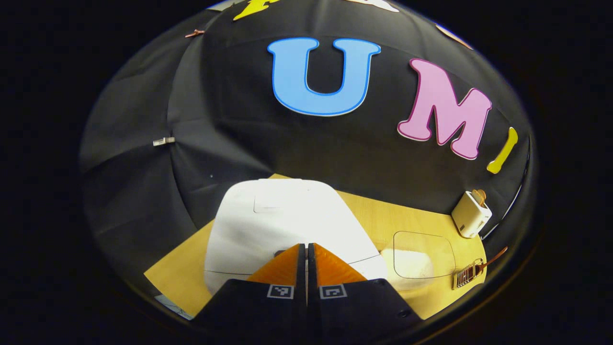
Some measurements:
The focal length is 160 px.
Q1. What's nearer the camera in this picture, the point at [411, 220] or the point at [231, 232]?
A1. the point at [231, 232]

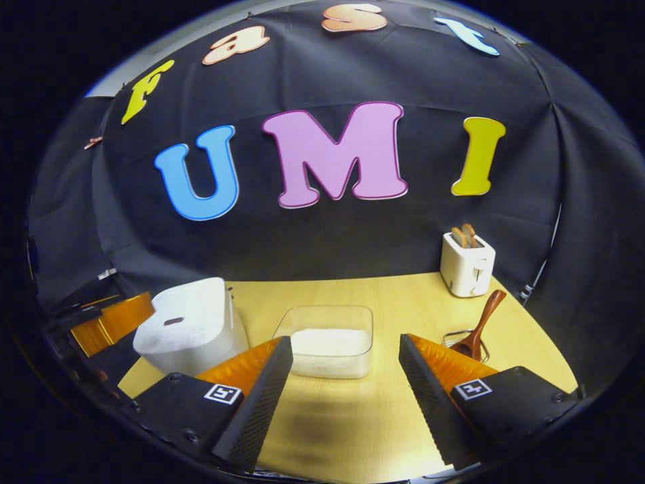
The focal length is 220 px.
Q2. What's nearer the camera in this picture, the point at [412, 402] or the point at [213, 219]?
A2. the point at [412, 402]

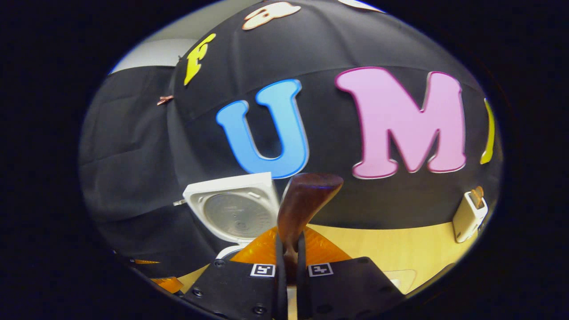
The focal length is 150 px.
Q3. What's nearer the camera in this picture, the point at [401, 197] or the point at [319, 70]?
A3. the point at [319, 70]

